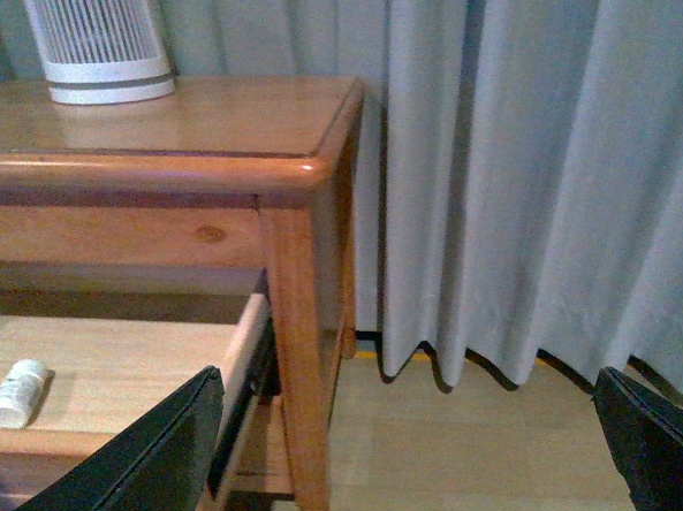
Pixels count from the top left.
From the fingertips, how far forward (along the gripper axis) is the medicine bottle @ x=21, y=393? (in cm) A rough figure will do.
Roughly 17 centimeters.
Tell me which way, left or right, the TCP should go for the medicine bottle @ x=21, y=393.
Left.
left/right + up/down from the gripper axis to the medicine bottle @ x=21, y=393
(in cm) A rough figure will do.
27 centimeters left, then 17 centimeters down.
